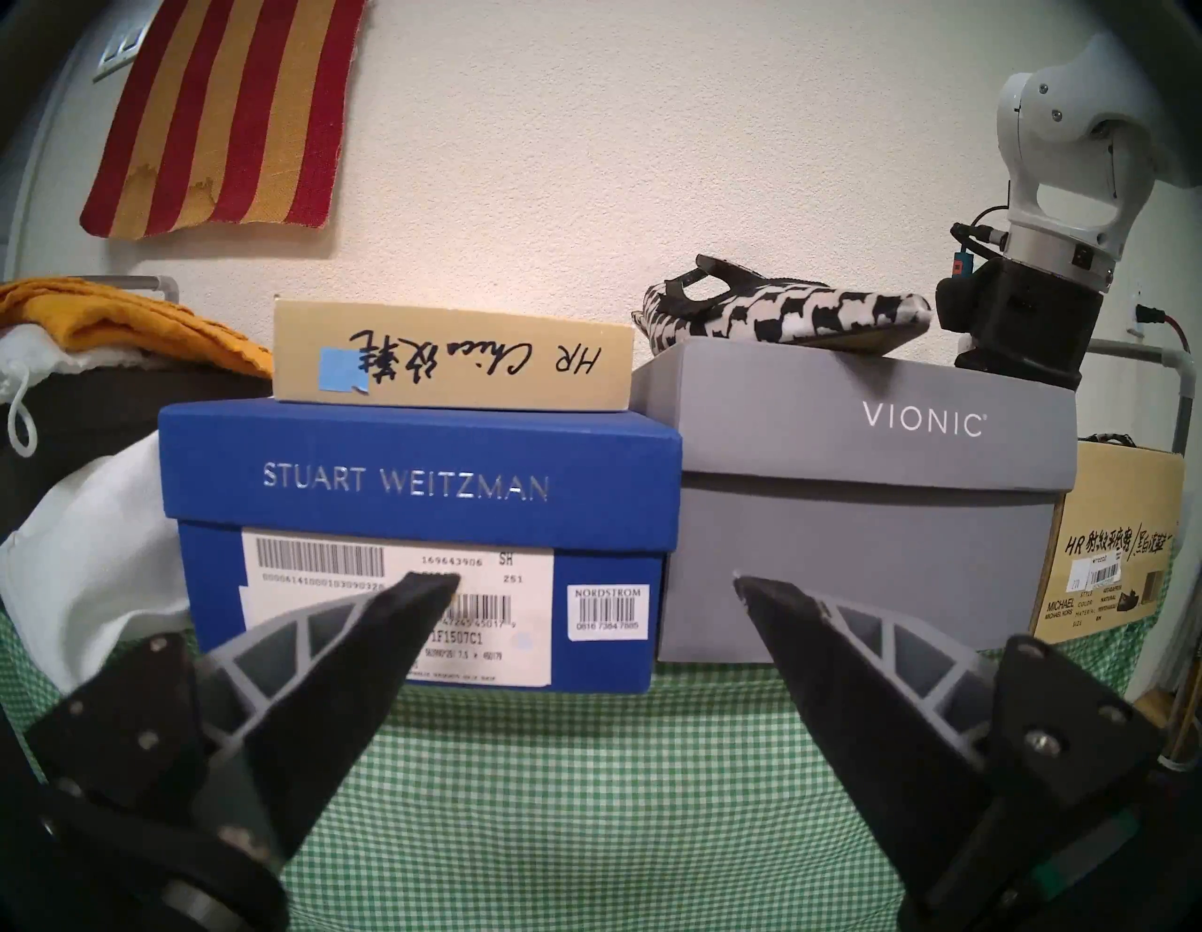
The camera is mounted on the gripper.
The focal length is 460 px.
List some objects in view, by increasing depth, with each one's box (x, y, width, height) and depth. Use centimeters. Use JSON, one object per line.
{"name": "blue shoe box", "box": [159, 399, 523, 294], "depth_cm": 13.9}
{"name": "gray shoe box", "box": [632, 338, 444, 325], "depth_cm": 15.9}

